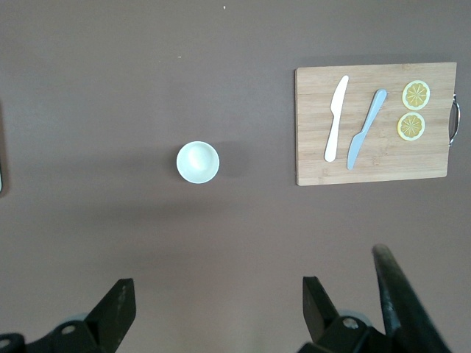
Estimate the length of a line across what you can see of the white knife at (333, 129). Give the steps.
Real span ≈ 16.8 cm
Opposite edges: (328, 161), (342, 78)
Apparent span = √((342 − 328)² + (161 − 78)²) = 84 px
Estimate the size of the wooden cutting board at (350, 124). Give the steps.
Real span ≈ 32.7 cm
Opposite edges: (295, 126), (448, 121)
Apparent span = √((448 − 295)² + (126 − 121)²) = 153 px
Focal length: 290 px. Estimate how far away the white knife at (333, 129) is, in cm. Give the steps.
Depth = focal length × real span ÷ apparent span = 290 × 16.8 ÷ 84 = 58.0 cm
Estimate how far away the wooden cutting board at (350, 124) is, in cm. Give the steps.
Depth = focal length × real span ÷ apparent span = 290 × 32.7 ÷ 153 = 62.0 cm
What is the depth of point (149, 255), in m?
0.620
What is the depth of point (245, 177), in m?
0.602
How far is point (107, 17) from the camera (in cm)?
53.4
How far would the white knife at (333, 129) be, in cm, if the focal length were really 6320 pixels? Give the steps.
Depth = focal length × real span ÷ apparent span = 6320 × 16.8 ÷ 84 = 1264.0 cm
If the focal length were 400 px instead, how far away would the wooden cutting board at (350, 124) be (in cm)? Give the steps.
Depth = focal length × real span ÷ apparent span = 400 × 32.7 ÷ 153 = 85.5 cm
